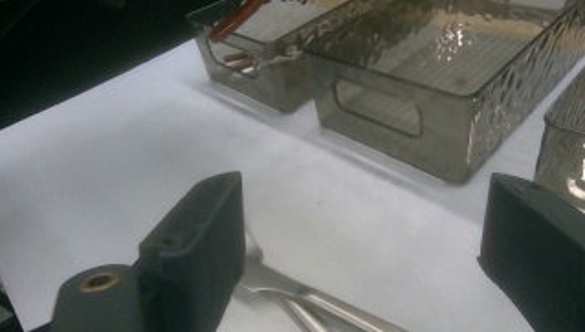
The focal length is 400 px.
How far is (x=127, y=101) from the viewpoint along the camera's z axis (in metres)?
0.490

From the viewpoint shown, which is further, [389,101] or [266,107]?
[266,107]

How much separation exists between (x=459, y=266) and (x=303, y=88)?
0.232 m

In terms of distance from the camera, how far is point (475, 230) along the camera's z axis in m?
0.251

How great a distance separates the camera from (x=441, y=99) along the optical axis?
245 mm

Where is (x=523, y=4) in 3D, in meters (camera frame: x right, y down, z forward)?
(0.252, -0.176, 0.413)

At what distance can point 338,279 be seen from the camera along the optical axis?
0.809 feet

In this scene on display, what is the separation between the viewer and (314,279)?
0.250 meters

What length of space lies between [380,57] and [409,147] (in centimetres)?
14.0

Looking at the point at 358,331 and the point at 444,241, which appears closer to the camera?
the point at 358,331

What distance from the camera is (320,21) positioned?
375 millimetres

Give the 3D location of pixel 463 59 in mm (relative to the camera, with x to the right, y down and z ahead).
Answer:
(181, -113, 409)

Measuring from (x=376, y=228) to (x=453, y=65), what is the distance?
0.752 feet

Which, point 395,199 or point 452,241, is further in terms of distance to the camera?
point 395,199

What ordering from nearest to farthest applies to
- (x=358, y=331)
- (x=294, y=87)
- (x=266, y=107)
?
1. (x=358, y=331)
2. (x=294, y=87)
3. (x=266, y=107)

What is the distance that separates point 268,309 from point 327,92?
0.180 m

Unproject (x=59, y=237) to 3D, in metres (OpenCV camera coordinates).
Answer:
(-0.185, 0.057, 0.333)

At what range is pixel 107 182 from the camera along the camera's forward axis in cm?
37.7

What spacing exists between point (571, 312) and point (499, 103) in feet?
0.758

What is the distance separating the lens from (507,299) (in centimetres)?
21.1

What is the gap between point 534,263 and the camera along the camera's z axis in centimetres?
7.5

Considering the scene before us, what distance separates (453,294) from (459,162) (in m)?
0.092

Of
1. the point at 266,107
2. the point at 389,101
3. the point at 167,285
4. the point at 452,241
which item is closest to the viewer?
the point at 167,285
